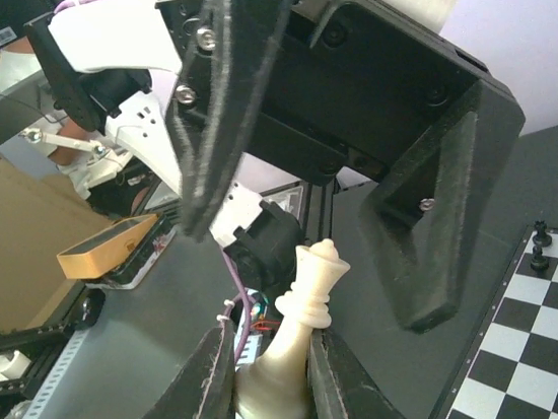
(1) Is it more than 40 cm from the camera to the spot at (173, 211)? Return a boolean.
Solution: True
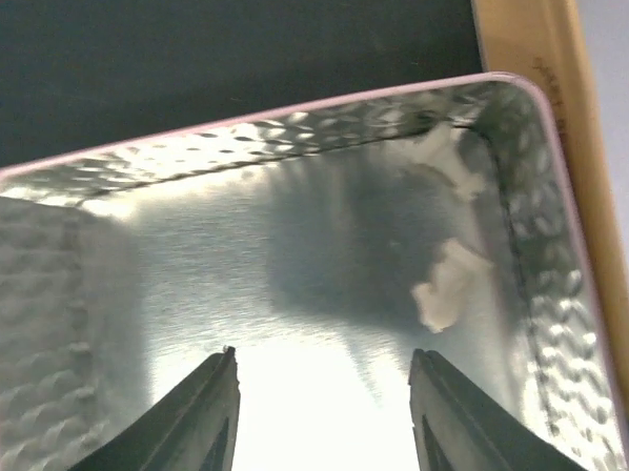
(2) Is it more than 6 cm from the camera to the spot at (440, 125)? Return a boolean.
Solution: True
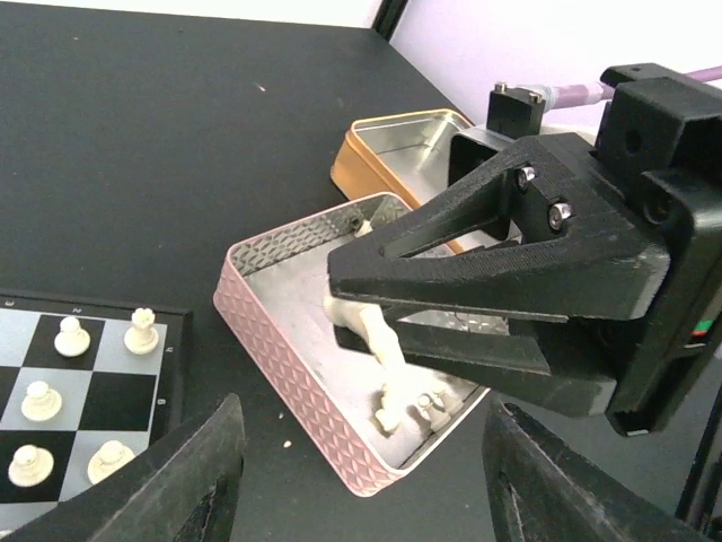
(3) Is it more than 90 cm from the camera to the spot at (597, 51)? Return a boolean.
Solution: False
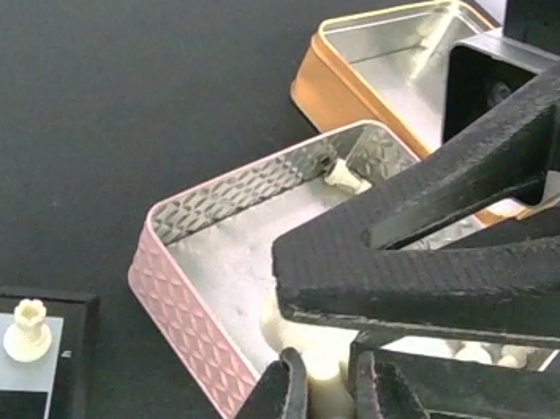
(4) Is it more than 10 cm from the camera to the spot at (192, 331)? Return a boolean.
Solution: True
